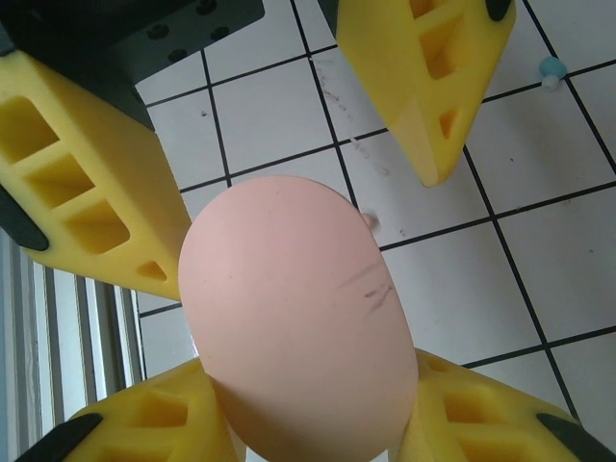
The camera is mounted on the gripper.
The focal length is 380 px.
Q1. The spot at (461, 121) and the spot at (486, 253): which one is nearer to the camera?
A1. The spot at (461, 121) is closer to the camera.

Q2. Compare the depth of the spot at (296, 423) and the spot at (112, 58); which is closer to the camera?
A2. Pretty sure it's the spot at (296, 423).

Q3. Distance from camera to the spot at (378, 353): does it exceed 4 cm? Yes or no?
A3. yes

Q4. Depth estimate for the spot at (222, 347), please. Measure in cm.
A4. That's 7.2 cm.

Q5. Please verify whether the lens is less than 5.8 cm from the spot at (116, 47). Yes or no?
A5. no

